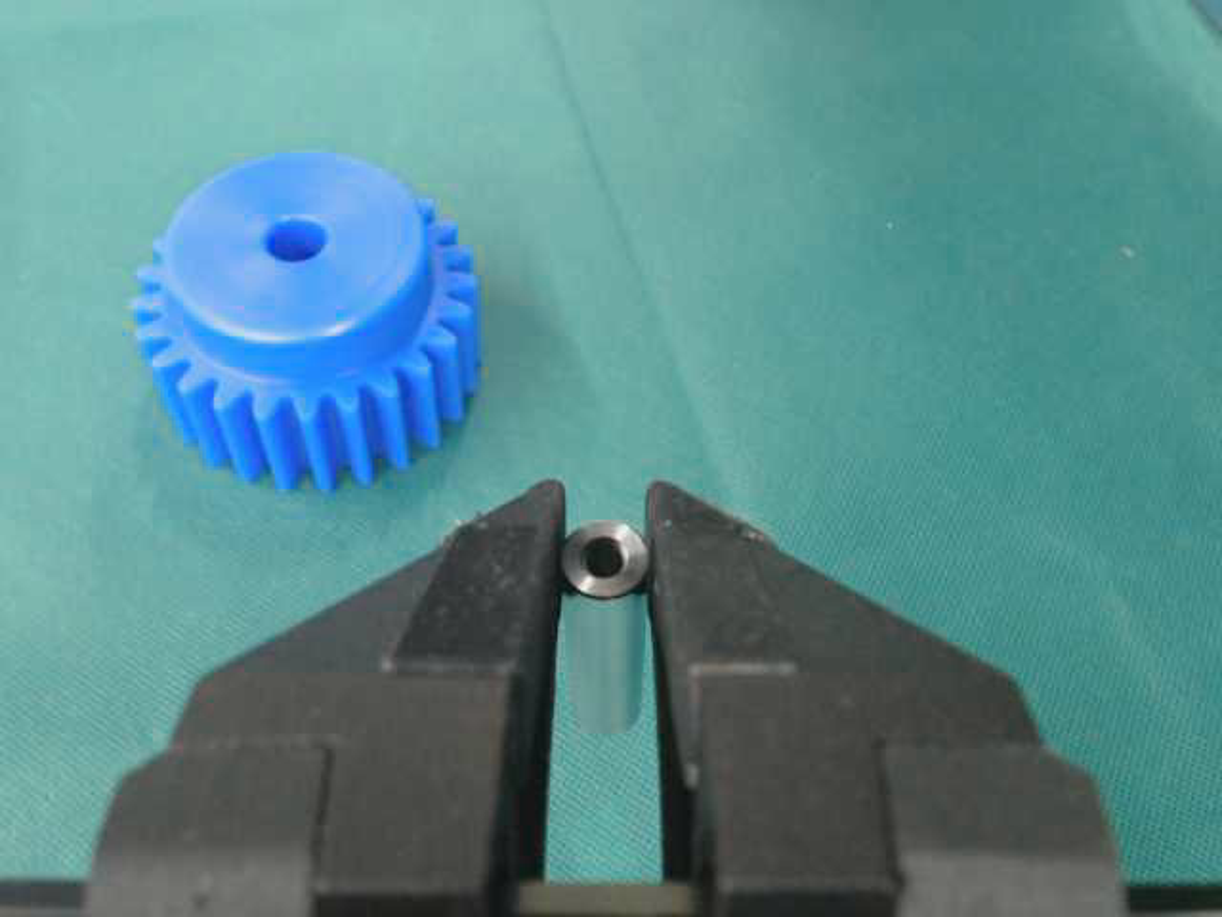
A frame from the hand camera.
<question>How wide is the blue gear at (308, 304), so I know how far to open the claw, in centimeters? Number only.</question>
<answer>7.9</answer>
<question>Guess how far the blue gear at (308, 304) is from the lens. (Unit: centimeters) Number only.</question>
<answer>27.0</answer>
